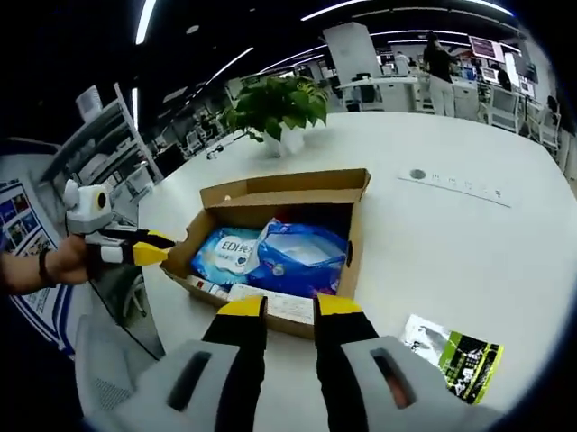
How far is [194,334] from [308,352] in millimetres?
193

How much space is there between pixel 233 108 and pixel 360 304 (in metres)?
0.655

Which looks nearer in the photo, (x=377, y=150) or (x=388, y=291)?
(x=388, y=291)

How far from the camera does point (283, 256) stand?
21.9 centimetres

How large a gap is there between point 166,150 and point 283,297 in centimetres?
282.1

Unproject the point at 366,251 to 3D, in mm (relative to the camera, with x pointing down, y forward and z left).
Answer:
(59, 268, -117)

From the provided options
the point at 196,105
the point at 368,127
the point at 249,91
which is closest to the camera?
the point at 249,91

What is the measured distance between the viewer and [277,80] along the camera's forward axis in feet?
1.574

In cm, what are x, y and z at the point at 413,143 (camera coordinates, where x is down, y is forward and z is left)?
(-21.1, 46.1, -37.6)

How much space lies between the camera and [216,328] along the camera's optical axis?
7.0 centimetres

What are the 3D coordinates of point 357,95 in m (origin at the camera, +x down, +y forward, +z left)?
(-2.640, 3.501, -1.530)

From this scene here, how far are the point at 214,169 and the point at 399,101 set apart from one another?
9.072ft

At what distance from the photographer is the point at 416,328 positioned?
15.4 cm

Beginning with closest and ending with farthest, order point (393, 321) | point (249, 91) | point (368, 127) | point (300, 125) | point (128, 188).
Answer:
point (393, 321)
point (249, 91)
point (300, 125)
point (368, 127)
point (128, 188)

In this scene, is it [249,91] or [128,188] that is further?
[128,188]

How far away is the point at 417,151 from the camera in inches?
16.54

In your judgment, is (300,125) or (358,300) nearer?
(358,300)

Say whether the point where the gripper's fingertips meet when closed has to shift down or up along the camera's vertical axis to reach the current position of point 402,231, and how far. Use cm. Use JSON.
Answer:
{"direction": "up", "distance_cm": 2.5}

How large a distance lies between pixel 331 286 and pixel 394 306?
88 mm

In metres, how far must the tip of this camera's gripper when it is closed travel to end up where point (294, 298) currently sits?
0.063

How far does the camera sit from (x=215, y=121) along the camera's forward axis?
5.133 metres

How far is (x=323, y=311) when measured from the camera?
0.087 m

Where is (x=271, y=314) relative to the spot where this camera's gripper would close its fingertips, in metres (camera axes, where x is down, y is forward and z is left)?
(0.047, 0.044, 0.029)

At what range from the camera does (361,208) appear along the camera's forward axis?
342mm

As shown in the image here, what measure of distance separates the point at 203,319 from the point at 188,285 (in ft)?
0.239

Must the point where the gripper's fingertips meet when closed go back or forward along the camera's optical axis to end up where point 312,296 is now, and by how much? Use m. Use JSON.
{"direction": "forward", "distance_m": 0.085}

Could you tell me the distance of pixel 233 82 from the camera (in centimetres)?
486.9
